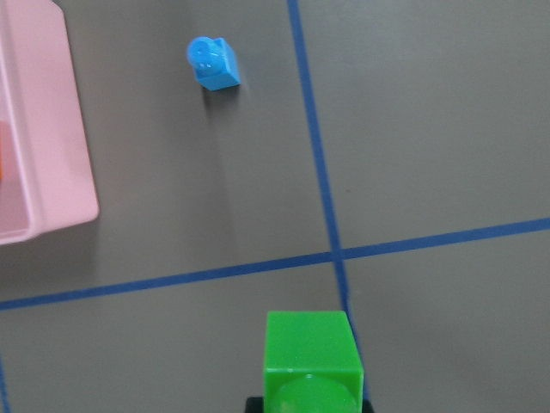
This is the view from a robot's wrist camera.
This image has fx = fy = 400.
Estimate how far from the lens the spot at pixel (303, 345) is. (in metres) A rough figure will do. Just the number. 0.14
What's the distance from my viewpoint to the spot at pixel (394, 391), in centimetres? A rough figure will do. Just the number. 37
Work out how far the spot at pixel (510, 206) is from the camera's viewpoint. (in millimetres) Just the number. 344
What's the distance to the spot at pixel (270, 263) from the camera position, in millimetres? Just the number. 381
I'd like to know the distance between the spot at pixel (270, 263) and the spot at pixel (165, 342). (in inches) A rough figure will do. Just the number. 5
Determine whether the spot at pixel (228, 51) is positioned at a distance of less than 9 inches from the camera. No
